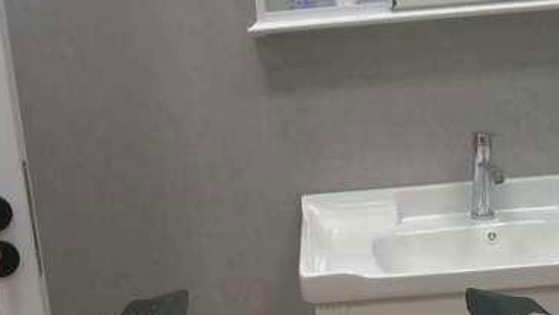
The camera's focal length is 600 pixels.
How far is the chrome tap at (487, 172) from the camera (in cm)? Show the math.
Real size: about 18.7 cm
Edges: (486, 219), (489, 134)
Size in pixels = sqrt((489 - 486)^2 + (219 - 134)^2) = 85 px
Distance = focal length * real size / size in pixels = 600 * 18.7 / 85 = 132.0 cm
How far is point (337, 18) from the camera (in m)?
1.198
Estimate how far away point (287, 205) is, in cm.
138.1
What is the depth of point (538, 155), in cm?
135.1
